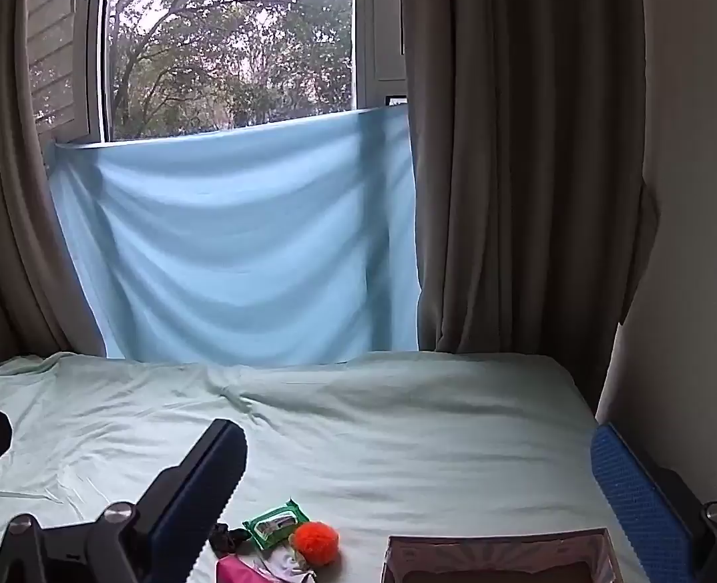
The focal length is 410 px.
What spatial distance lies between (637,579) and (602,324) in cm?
71.5

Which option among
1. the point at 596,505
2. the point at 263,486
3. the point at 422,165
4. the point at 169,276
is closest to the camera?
the point at 596,505

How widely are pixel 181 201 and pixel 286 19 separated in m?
0.596

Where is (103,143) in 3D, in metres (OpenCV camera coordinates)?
(-0.829, -0.469, 1.062)

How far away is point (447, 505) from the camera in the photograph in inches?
23.77

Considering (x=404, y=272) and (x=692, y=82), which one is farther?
(x=404, y=272)

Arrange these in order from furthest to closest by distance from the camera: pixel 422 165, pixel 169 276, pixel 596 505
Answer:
pixel 169 276
pixel 422 165
pixel 596 505

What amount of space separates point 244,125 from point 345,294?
1.900ft

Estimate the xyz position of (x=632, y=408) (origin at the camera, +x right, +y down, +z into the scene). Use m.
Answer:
(0.705, 0.305, 0.859)

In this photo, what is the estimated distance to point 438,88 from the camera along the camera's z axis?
2.512ft

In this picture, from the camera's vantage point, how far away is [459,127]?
0.785 meters

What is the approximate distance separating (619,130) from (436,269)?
56.8 centimetres

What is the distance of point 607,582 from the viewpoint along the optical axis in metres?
0.365

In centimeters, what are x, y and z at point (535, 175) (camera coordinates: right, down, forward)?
(39.1, -26.5, 83.5)

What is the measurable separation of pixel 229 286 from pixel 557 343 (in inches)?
37.90

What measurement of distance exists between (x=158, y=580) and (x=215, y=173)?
1132 mm

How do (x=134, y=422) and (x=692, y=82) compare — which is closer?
(x=692, y=82)

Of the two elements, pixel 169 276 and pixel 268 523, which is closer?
pixel 268 523

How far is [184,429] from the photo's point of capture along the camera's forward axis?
83.1cm

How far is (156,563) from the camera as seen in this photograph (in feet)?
0.234

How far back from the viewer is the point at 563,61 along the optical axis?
0.753 meters

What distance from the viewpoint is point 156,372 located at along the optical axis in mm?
1036

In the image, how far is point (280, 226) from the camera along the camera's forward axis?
1.120 m
